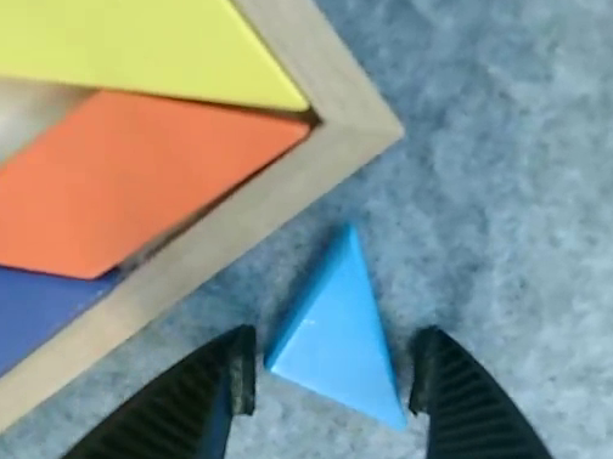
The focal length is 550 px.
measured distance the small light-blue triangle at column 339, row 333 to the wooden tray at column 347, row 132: 0.040 meters.
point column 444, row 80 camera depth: 0.098 meters.
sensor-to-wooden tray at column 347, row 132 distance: 0.093 meters.
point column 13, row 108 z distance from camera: 0.096 meters.
